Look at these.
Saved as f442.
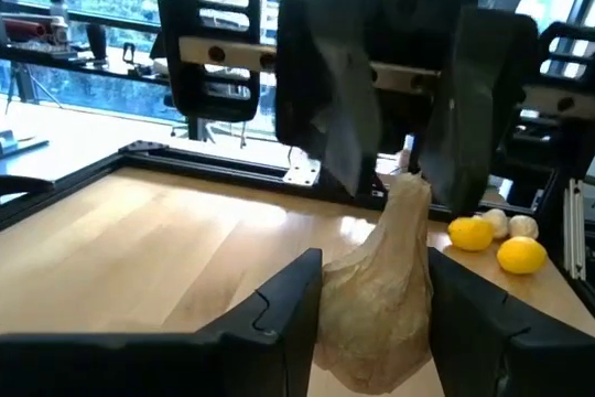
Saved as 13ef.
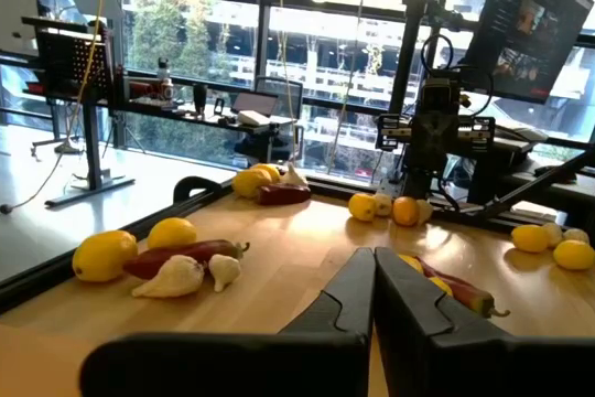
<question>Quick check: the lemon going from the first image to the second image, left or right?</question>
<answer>Left</answer>
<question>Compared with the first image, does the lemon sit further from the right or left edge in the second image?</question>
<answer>Right</answer>
